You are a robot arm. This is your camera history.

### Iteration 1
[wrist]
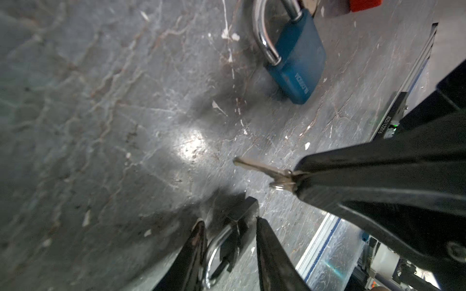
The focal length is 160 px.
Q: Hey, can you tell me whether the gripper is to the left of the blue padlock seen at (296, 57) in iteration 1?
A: yep

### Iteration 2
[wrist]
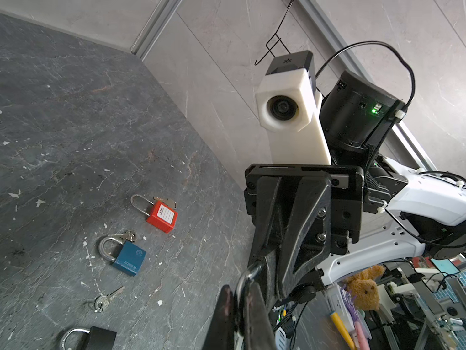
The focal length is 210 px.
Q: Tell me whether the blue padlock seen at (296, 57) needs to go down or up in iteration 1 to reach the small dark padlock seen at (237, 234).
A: down
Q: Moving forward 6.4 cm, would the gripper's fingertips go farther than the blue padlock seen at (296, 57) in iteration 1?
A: yep
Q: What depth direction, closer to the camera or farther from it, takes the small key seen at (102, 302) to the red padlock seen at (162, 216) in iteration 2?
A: farther
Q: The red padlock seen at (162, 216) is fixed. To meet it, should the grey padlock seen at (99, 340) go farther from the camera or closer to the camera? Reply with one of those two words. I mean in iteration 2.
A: farther
